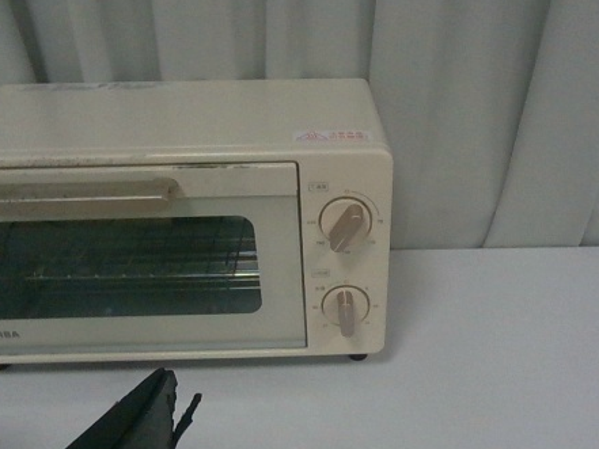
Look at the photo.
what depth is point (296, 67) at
Point (296, 67) sits about 0.527 m away.
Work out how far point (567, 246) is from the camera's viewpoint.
Approximately 0.624 m.
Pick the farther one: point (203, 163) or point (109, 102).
Point (109, 102) is further.
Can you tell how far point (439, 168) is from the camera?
Around 0.574 m.
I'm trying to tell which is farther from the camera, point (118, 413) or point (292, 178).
That would be point (292, 178).
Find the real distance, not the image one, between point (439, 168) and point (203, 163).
About 0.301 m apart.
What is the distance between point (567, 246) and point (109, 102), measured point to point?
Roughly 0.519 m in a straight line.
